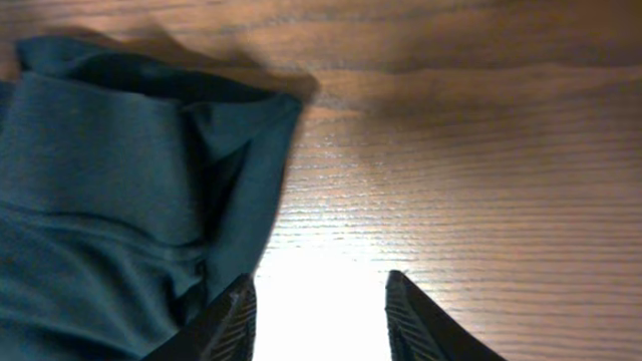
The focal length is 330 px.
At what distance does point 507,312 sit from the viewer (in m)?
0.162

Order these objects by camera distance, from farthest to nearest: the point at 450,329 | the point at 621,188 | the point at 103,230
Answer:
the point at 103,230 > the point at 621,188 > the point at 450,329

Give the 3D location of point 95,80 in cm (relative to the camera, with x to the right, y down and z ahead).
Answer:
(-12.1, -5.4, 17.6)

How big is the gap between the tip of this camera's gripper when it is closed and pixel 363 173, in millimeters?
88

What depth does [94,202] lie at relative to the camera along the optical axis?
0.570 ft

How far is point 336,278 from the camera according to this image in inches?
7.01

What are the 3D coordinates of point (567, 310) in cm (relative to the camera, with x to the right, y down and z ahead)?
(12.1, 6.4, 15.6)

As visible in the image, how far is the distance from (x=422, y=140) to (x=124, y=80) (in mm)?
165

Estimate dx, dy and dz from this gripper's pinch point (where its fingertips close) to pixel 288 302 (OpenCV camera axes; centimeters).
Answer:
(-1.7, 3.5, 9.0)

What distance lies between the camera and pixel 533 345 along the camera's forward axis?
160mm

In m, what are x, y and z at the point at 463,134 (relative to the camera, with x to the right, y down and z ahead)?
(0.071, -0.022, 0.159)

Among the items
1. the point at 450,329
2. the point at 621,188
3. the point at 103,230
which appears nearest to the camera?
the point at 450,329

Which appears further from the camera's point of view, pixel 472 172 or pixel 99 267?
pixel 99 267

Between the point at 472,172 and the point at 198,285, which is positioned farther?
the point at 198,285

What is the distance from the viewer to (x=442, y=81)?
0.159 meters

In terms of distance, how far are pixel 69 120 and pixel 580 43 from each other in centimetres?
24.8

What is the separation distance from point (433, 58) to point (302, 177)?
3.52 inches

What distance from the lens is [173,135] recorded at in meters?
0.163

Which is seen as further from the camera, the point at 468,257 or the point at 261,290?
the point at 261,290

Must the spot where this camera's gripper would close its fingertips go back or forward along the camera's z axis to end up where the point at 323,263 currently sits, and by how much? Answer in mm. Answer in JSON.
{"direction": "forward", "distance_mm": 84}

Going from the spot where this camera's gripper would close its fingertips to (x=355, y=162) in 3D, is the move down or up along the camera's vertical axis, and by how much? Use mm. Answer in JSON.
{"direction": "up", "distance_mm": 43}

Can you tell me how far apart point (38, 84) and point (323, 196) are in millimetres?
153

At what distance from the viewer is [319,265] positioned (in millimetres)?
179

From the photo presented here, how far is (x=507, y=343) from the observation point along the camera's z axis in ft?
0.534

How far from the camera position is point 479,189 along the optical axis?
0.523 ft

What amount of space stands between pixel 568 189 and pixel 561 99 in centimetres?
4.2

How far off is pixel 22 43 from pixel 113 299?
158 millimetres
